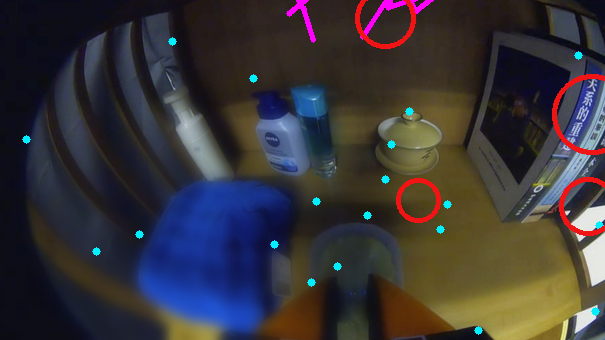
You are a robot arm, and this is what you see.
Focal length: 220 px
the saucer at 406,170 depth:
27 centimeters
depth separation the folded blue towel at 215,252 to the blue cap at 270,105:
7 centimeters
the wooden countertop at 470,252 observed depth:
17 centimeters
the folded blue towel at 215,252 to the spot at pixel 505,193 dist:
33 centimeters
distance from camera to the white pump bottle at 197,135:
28 centimeters
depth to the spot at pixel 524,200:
15 centimeters
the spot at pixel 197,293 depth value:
15 centimeters
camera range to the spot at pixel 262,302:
15 centimeters
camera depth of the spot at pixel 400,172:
28 centimeters
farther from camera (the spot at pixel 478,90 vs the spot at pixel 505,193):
The spot at pixel 478,90
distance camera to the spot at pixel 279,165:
32 centimeters
